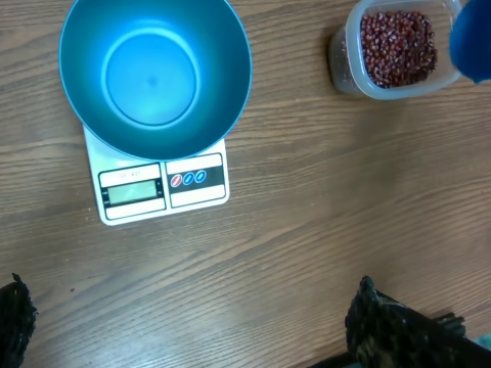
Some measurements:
Pulling the blue bowl at (x=155, y=55) to centre it in the picture: is the leading edge its right or left side?
right
Turn this picture through a half turn: is the white scale at (x=146, y=189) then on the left or right of it?
right
Which side of the blue bowl at (x=155, y=55) do I nudge, left or right, so it ends up farther from the middle of the image?
right
